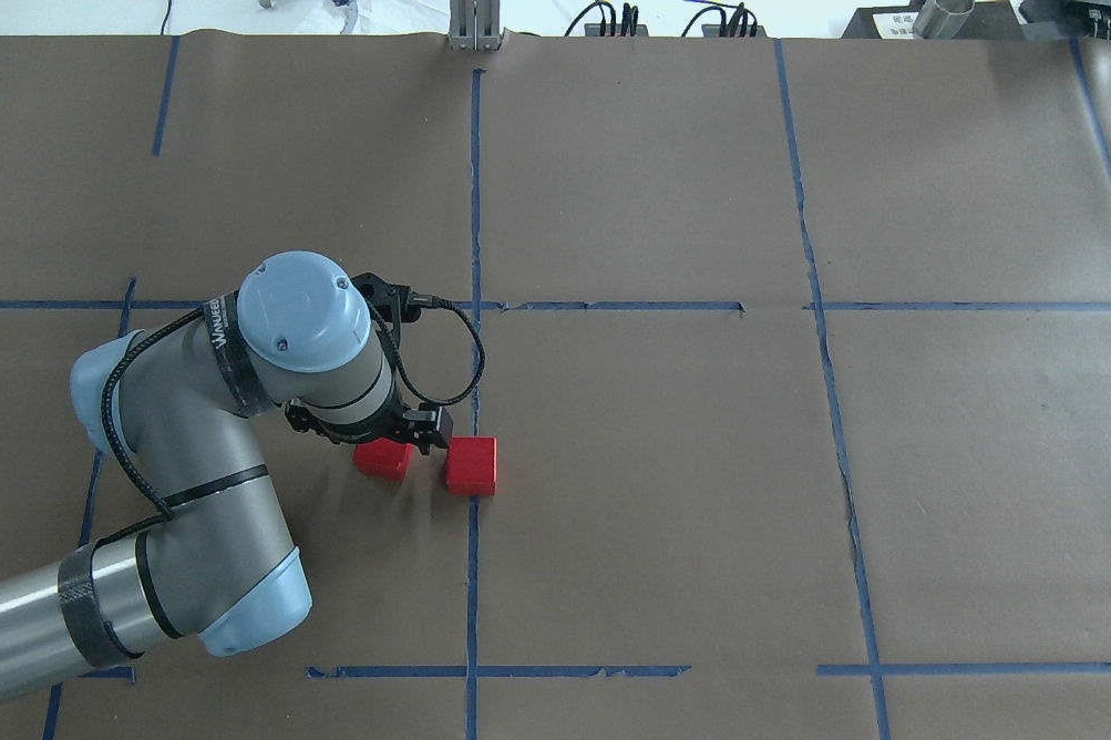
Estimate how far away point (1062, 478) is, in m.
0.828
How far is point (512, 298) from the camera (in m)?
0.899
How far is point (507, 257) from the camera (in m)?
0.923
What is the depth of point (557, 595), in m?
0.785
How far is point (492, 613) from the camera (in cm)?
77.5
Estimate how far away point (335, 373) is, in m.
0.522
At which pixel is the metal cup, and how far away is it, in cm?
(937, 19), 107.5 cm
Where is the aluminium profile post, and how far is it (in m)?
(474, 26), 0.992 m
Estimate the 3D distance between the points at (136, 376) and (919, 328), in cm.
82.5
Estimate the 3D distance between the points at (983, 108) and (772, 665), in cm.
77.2
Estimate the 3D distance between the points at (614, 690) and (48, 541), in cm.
59.2
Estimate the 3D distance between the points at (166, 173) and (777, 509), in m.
0.821
